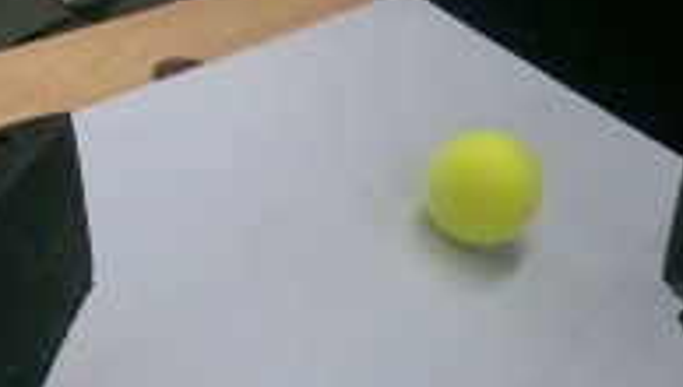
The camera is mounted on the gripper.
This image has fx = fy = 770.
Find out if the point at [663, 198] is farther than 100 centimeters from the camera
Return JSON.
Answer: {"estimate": false}
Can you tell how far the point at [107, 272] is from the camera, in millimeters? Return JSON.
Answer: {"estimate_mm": 373}
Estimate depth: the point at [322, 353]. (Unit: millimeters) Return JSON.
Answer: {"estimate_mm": 370}
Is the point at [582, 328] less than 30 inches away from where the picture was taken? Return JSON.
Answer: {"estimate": true}
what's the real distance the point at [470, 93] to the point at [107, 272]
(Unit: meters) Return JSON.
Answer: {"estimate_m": 0.337}
